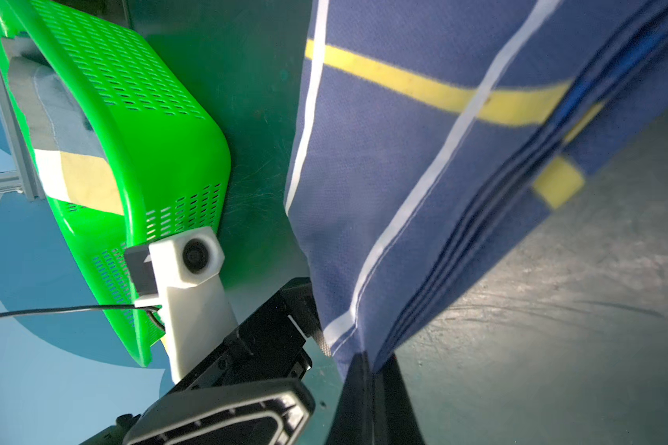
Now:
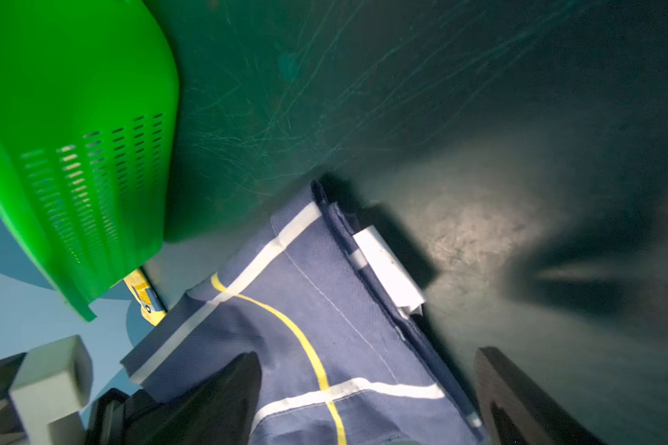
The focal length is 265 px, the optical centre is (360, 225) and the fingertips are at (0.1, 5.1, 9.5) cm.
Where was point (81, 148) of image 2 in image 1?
[173, 209]
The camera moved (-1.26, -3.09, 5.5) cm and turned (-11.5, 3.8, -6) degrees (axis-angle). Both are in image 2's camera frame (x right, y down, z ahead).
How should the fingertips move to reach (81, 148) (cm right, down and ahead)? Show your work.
Same point in image 1: (173, 209)
Lens distortion: small
With the camera's turn undone = (173, 209) rotated by (11.5, -3.8, 6) degrees = (142, 129)
Parallax in x = 142 − 81 = 61 px
Pixels from centre = 142 − 360 = -218 px
Depth = (focal length × move right − pixels from centre × move ahead) ÷ parallax = (265 × (-1.26) − (-218) × 5.5) ÷ 61 = (-333.9 − (-1199)) ÷ 61 = 865.1 ÷ 61 = 14.2 cm
Right of the camera ≈ -15.0 cm
Down from the camera ≈ -3.8 cm
From the fingertips = (right, down, depth) − fingertips = (-15.0, -3.8, 14.2) − (0.1, 5.1, 9.5) = (-15.1, -8.9, 4.7) cm
Between the fingers? no
